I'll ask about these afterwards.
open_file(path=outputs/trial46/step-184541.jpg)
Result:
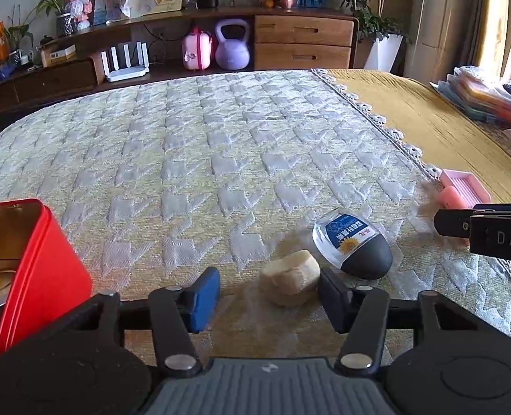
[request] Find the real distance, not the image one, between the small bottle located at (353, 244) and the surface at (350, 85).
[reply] 32.3 cm
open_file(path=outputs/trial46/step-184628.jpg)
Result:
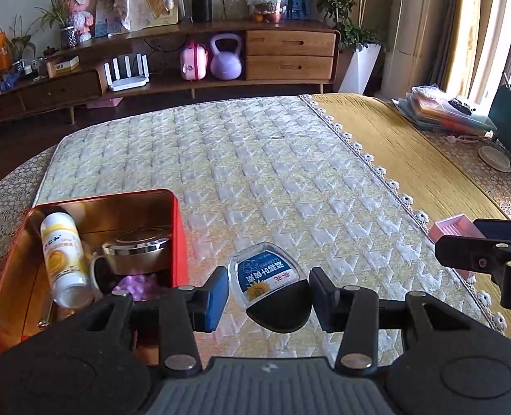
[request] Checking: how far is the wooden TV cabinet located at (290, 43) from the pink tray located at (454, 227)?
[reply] 156.6 cm
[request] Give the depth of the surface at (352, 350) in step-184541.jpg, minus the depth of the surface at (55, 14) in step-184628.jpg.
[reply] -113.6 cm
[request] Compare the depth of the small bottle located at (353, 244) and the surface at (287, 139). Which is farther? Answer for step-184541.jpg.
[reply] the surface at (287, 139)
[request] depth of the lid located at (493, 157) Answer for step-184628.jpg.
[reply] 46.7 cm
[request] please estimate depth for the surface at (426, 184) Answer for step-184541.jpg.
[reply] 23.3 cm
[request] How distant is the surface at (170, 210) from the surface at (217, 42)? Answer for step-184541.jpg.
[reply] 141.0 cm
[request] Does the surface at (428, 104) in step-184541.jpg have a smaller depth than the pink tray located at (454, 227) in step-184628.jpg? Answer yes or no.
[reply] no
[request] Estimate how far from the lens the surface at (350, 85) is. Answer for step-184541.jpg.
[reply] 40.6 cm
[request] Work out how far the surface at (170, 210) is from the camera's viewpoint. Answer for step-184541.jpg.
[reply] 21.1 cm
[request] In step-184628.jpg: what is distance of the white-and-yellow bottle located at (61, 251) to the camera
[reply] 24.3 cm
